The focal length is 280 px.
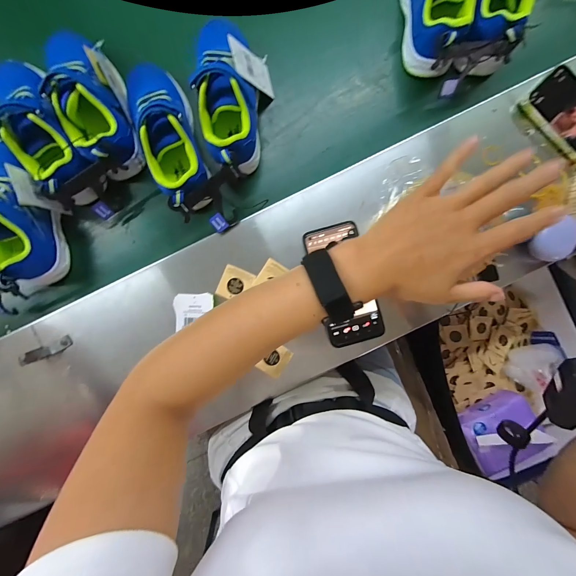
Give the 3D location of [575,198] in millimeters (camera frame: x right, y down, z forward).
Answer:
(379, -118, 362)

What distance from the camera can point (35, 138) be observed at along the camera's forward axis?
0.362 metres

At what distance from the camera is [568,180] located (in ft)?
1.226

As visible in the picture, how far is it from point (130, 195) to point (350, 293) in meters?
0.371

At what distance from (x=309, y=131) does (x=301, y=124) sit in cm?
1.7

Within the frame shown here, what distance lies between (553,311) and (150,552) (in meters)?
0.728

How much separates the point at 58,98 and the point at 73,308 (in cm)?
26.2

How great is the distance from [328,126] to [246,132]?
5.02 inches

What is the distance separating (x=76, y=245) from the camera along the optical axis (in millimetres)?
414

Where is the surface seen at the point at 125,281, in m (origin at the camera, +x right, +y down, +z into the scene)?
(-0.224, -0.009, 0.380)

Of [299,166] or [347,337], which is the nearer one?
[347,337]

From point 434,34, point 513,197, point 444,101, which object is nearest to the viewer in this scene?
point 513,197

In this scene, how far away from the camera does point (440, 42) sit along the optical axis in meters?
0.346

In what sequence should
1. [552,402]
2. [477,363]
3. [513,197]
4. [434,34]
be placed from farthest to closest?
1. [477,363]
2. [434,34]
3. [552,402]
4. [513,197]

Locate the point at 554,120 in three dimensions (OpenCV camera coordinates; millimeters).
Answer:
(355, -223, 365)

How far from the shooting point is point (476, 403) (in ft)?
1.882

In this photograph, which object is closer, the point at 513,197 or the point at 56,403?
the point at 513,197

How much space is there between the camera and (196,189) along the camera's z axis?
0.341m

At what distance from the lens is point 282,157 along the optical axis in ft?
1.321

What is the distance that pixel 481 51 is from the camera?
0.349m

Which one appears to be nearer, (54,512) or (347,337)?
(54,512)

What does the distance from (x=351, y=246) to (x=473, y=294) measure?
111 millimetres

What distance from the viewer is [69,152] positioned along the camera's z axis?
350 mm
